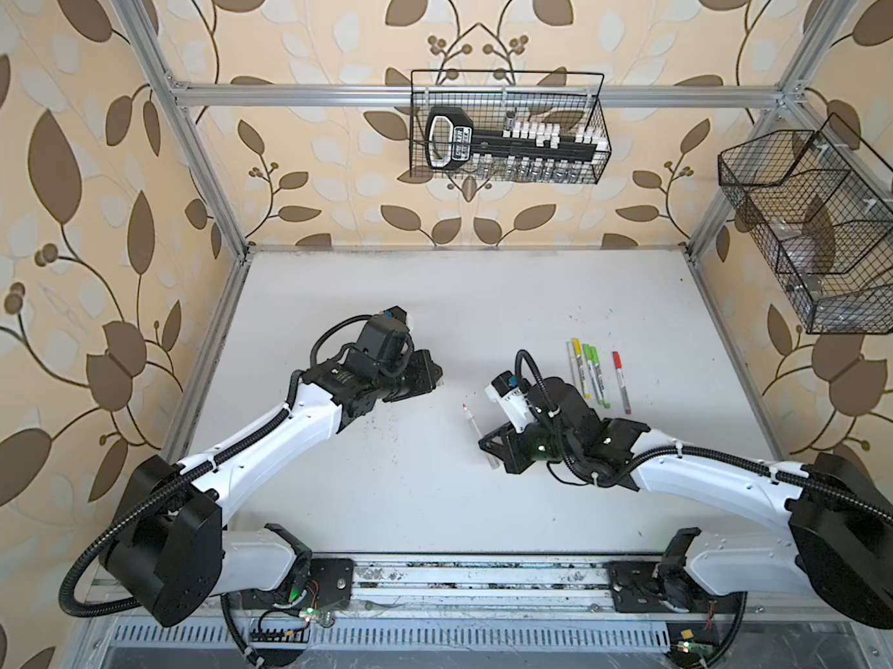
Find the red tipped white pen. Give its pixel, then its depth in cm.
(621, 377), 98.3 cm
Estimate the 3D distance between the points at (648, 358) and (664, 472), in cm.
51.0
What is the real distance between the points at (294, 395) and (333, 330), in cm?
25.6
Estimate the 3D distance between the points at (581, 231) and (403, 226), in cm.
46.0
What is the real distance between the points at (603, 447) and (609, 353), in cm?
45.2
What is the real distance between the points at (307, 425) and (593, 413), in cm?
38.4
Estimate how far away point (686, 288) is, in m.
1.16
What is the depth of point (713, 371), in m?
1.01
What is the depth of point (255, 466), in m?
0.48
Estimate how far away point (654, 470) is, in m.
0.56
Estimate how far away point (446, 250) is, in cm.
127.8
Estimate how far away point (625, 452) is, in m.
0.59
